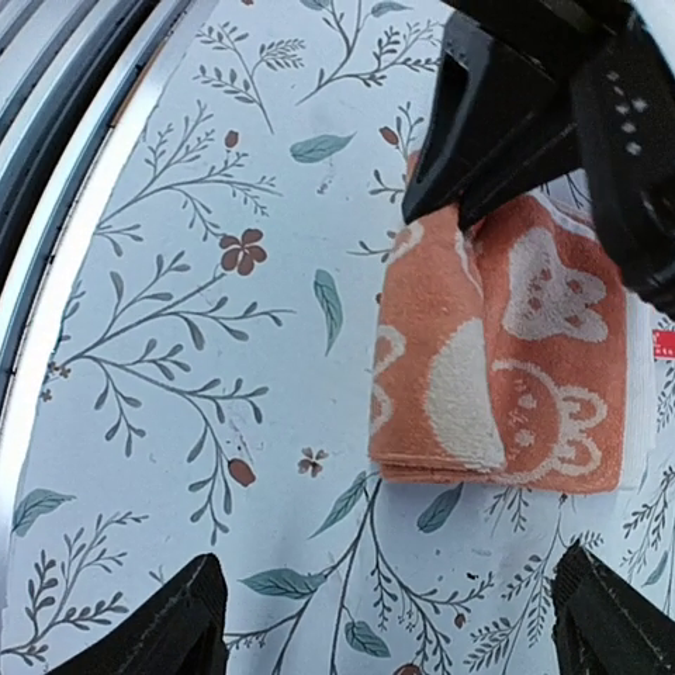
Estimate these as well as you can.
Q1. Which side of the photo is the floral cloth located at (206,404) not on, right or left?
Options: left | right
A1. right

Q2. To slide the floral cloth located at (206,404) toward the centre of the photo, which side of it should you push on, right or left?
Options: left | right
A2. left

